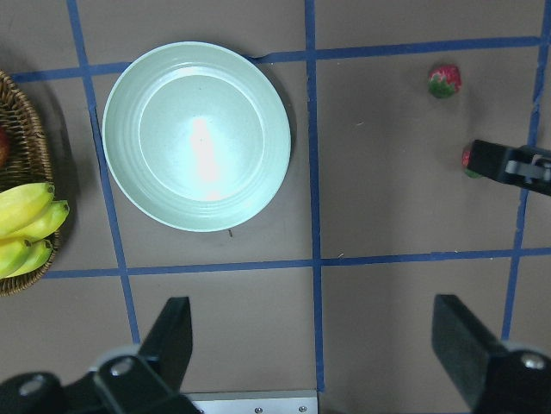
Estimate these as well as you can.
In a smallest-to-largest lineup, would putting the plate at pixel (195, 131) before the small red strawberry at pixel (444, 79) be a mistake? yes
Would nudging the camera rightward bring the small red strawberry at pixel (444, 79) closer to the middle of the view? yes
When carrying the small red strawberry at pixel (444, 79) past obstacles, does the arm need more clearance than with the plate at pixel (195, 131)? no
